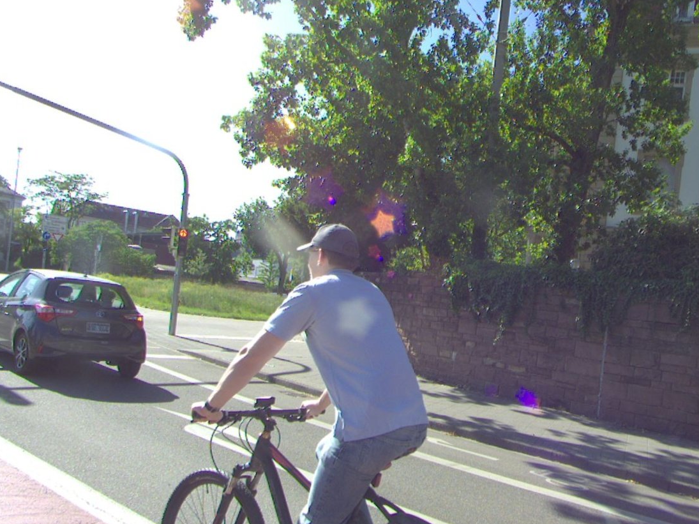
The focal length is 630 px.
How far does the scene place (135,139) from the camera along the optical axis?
18.7 meters

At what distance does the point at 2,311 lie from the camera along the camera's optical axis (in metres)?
10.4

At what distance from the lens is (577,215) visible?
16711 mm

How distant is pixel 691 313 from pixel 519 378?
11.7 ft

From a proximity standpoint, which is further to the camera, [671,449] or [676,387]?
[676,387]

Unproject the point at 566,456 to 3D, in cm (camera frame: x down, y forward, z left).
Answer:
(241, 771, -282)

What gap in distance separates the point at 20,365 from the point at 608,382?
928 cm

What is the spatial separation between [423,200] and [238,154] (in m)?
4.44

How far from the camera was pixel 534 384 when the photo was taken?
462 inches

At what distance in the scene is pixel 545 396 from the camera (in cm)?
1147

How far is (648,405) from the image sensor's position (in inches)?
391

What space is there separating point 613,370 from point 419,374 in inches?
373

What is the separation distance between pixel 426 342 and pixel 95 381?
8.82 metres

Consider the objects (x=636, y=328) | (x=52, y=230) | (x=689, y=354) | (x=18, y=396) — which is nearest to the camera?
(x=18, y=396)

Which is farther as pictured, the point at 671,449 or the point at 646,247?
the point at 646,247

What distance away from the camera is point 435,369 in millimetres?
2263

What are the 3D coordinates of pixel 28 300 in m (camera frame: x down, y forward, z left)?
(0.58, 9.73, 4.56)

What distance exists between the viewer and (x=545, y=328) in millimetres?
11677

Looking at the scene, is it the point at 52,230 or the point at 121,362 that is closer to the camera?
the point at 121,362

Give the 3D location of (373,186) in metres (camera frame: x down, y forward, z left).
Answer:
(-2.19, 19.70, -0.80)

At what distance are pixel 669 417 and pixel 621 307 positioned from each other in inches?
77.4

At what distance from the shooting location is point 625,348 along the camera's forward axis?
10351 mm

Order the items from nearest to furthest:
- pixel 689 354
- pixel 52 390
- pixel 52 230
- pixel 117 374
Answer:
1. pixel 52 390
2. pixel 689 354
3. pixel 117 374
4. pixel 52 230
